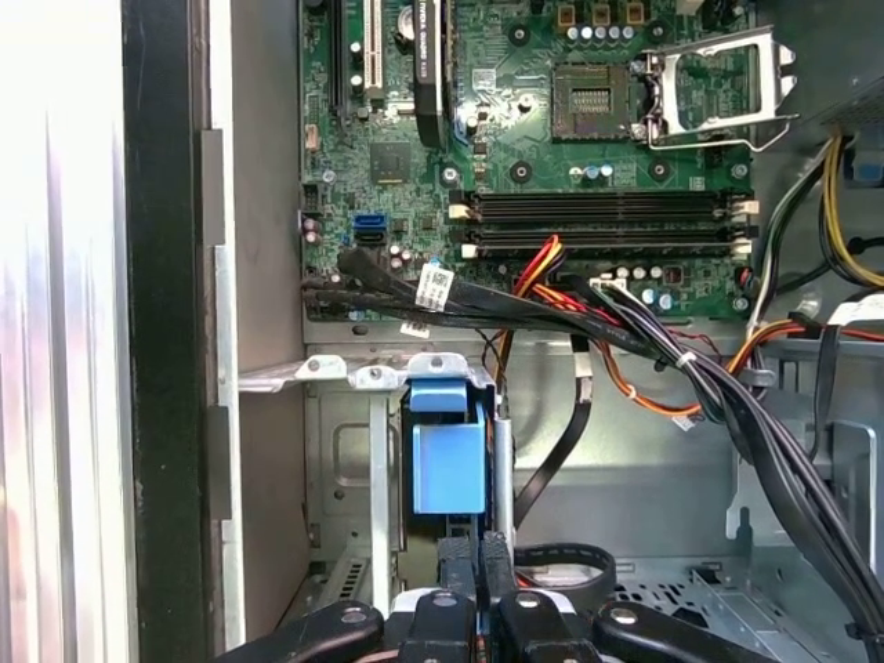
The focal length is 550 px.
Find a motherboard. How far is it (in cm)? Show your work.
Pixel: (474, 130)
Opposite edges: (303, 159), (749, 159)
Apparent size = 749 − 303 = 446 px
True size ≈ 24.2 cm
Distance = focal length × true size / apparent size = 550 × 24.2 / 446 = 29.8 cm
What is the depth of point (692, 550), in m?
0.32
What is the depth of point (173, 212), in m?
0.14
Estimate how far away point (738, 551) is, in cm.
31.5
